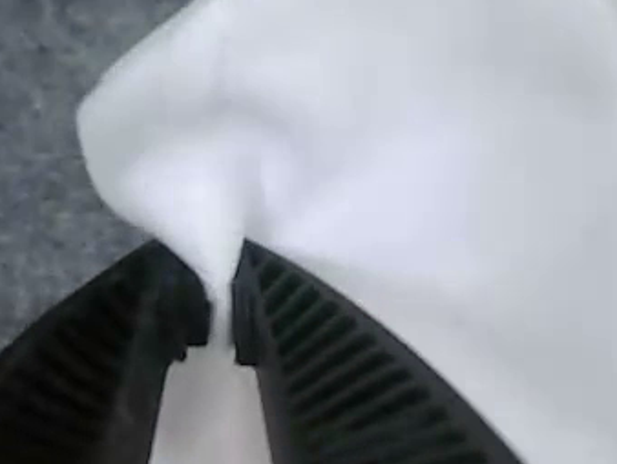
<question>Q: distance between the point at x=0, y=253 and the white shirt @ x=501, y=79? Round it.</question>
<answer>8 cm.</answer>
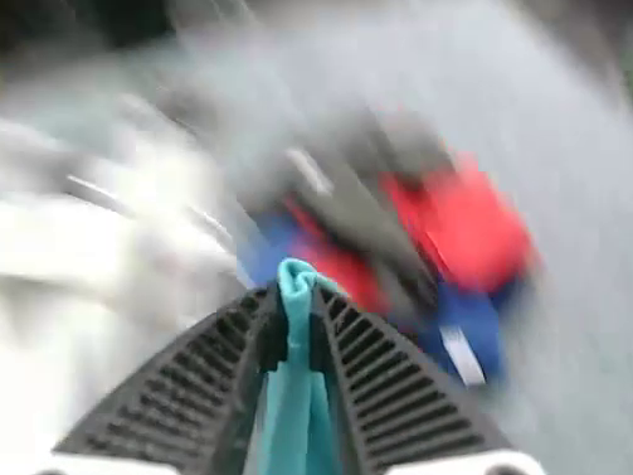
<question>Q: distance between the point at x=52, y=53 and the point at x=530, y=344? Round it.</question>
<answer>148 cm.</answer>
